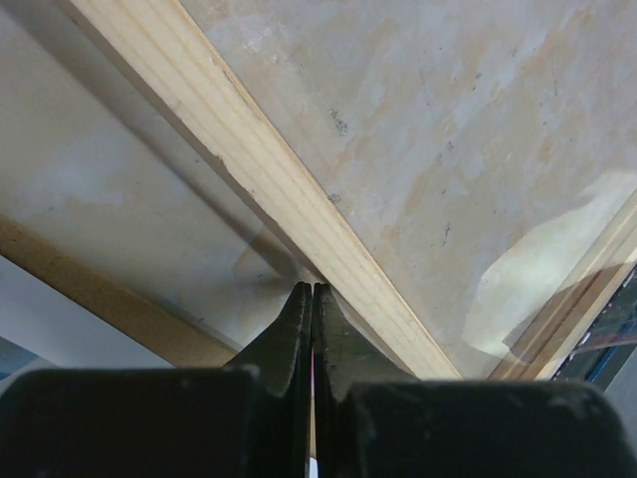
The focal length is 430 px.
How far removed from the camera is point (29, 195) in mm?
96

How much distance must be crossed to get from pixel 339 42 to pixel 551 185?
160 mm

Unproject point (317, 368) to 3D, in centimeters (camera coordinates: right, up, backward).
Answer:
(0.0, -2.4, -8.0)

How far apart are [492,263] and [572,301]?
0.120 metres

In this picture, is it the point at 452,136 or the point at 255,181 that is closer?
the point at 255,181

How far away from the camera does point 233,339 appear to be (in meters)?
0.146

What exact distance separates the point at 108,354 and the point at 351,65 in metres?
0.112

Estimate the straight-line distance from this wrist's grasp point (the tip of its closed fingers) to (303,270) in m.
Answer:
0.009

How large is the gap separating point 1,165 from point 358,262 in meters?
0.108

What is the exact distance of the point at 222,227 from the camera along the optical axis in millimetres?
128

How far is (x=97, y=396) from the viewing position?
3.2 cm

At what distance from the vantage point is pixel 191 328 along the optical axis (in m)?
0.134

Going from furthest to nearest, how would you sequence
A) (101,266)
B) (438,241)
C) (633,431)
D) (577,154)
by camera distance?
(633,431) > (577,154) > (438,241) > (101,266)

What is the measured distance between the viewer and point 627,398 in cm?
49.0

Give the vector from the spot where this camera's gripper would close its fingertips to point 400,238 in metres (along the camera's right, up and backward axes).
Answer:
(0.035, 0.020, -0.028)

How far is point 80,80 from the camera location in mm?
93

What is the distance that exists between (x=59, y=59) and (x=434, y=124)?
0.408 feet

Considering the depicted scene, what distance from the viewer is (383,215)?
0.547 ft

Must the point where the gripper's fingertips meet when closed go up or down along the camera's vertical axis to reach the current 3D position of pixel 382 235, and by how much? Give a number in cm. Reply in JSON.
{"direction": "up", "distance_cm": 2.1}

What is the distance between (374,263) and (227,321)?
0.060m

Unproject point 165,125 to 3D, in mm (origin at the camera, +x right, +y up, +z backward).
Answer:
(-38, 28, -107)

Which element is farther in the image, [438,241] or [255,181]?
[438,241]

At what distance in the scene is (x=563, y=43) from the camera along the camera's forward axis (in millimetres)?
192

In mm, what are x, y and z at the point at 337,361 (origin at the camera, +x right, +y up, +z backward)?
(4, -24, -82)

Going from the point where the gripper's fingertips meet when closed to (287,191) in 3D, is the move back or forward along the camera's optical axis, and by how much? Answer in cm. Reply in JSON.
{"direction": "back", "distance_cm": 2.2}

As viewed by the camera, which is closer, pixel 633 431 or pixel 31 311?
pixel 31 311

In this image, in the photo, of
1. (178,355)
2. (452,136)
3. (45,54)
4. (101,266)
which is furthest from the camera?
(452,136)
